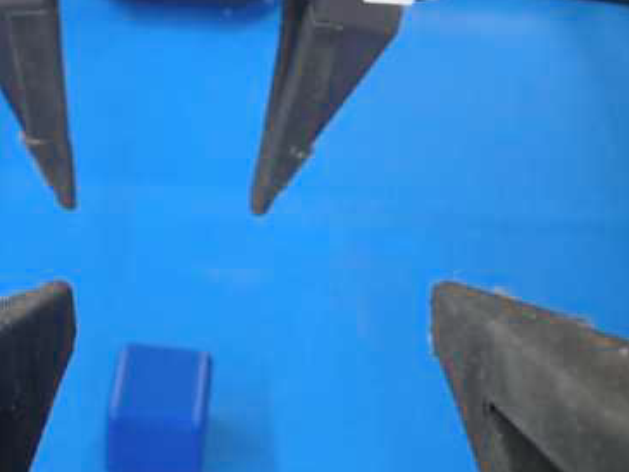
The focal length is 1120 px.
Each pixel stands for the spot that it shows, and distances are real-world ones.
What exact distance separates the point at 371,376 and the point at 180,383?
114 millimetres

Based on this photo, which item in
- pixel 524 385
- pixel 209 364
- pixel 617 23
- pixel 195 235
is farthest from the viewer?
pixel 617 23

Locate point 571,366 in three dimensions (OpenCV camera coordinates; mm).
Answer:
(25, 13, 110)

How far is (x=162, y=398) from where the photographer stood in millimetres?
424

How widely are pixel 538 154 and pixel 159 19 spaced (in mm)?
247

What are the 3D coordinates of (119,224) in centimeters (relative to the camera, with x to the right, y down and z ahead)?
(-9.9, -0.6, 56.4)

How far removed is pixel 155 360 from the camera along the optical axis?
0.435m

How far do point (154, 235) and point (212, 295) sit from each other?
5.0 centimetres

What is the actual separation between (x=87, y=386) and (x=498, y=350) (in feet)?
1.253

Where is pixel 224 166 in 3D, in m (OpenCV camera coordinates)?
(-0.049, -0.038, 0.608)

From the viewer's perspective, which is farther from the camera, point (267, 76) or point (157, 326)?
point (267, 76)

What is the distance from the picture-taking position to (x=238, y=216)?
58.1cm

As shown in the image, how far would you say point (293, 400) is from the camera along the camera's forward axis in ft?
1.627

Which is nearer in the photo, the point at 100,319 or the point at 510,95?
the point at 100,319

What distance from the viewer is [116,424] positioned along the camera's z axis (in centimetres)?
41.9

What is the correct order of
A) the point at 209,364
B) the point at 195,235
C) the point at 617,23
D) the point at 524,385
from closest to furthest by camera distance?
the point at 524,385
the point at 209,364
the point at 195,235
the point at 617,23

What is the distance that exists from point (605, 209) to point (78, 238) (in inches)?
11.29

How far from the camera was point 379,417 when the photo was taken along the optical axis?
495 millimetres

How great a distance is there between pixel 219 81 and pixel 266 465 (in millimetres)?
272

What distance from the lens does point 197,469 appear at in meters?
0.444

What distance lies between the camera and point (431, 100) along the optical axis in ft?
2.209

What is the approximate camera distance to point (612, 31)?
753mm
